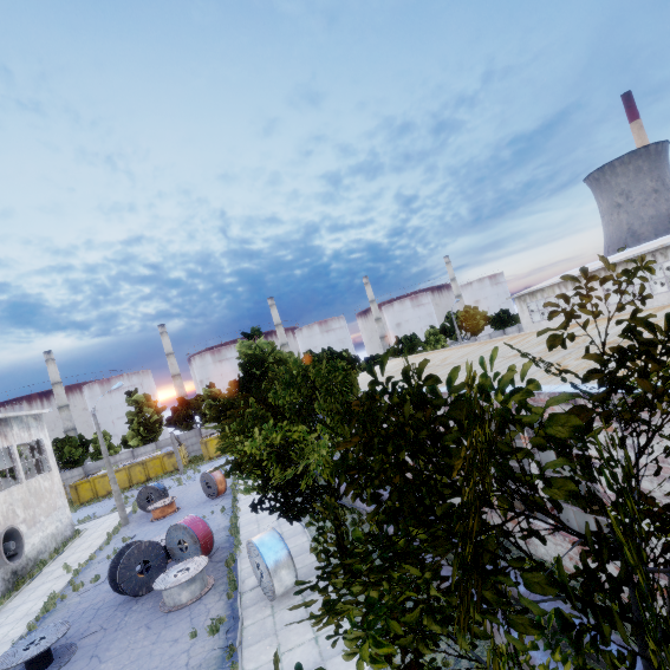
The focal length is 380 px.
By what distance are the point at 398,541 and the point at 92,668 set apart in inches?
611

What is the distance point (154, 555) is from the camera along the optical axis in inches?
640

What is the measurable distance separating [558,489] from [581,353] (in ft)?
29.1

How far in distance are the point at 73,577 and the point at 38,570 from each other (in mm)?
5003

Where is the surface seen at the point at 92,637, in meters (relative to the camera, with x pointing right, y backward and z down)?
(-8.85, -13.57, 11.13)

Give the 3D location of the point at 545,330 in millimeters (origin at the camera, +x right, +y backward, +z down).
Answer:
(2021, -3584, -29)

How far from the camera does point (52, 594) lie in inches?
705

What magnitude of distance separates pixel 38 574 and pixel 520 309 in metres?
43.5

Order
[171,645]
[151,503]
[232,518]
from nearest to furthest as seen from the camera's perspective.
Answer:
[171,645], [232,518], [151,503]

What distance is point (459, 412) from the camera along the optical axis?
228cm

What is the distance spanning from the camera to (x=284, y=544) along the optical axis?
40.8 feet

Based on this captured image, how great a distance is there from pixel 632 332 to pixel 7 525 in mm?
31210

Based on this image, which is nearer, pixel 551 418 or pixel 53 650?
pixel 551 418

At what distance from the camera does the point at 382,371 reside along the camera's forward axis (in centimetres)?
266

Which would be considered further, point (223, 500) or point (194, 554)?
point (223, 500)

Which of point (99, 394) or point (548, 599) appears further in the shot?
point (99, 394)

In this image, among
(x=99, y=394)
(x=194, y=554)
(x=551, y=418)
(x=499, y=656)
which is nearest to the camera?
(x=551, y=418)

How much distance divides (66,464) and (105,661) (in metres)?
48.1

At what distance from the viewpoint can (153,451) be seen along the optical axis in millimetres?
50555

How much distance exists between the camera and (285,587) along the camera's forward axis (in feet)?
39.6

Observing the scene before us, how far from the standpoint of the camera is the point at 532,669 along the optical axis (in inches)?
154

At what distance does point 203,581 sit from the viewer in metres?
14.5

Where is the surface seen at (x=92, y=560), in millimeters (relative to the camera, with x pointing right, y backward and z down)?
(-14258, -22065, 13418)
